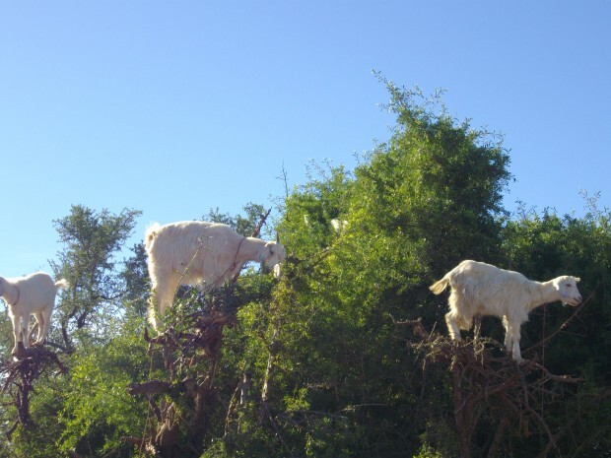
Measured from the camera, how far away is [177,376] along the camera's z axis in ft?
32.4

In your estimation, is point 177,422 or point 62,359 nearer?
point 177,422

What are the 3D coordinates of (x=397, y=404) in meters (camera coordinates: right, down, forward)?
(1.29, 2.46, 11.69)

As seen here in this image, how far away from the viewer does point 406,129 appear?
13.4 metres

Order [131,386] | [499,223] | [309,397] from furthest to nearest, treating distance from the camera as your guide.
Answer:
1. [499,223]
2. [309,397]
3. [131,386]

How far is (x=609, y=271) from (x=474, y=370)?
14.6 feet

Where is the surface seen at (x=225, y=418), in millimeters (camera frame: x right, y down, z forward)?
(-1024, 2412, 10609)

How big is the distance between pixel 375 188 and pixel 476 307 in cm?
398

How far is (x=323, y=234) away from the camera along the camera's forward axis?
14711 mm

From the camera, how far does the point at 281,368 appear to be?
1091 cm

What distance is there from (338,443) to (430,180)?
4903 millimetres

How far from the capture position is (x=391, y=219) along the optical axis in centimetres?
1252

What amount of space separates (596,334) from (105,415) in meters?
7.00

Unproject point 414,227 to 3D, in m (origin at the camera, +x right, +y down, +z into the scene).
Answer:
(1.61, -0.03, 12.30)

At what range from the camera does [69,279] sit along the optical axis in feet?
58.8

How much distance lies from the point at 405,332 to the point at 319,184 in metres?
6.58

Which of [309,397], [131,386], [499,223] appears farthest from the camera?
[499,223]

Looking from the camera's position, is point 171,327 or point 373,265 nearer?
point 171,327

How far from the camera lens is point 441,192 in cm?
1264

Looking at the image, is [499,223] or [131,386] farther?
[499,223]

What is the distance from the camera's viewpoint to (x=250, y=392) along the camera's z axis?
10.1 m

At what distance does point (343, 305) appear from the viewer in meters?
11.4

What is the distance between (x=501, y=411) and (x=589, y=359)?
276 cm
